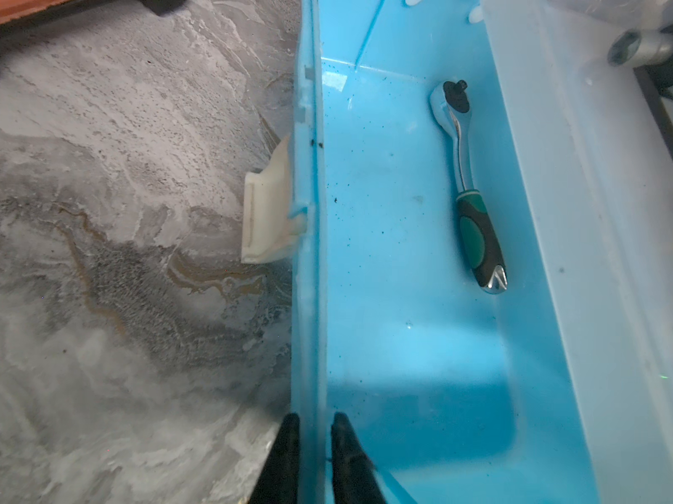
Please tell me the depth of pixel [502, 387] as seen from the camera.
A. 179 millimetres
B. 268 millimetres
C. 81 millimetres
D. 120 millimetres
A.
Please give distance of pixel [162, 371] from pixel [245, 53].
A. 93 millimetres
B. 191 millimetres
B.
how far apart pixel [437, 261] and pixel [78, 174]
A. 125 millimetres
B. 210 millimetres
B.
Give the depth of pixel [162, 371] relative to the camera.
A. 233 millimetres
B. 673 millimetres
C. 396 millimetres
D. 137 millimetres
D.
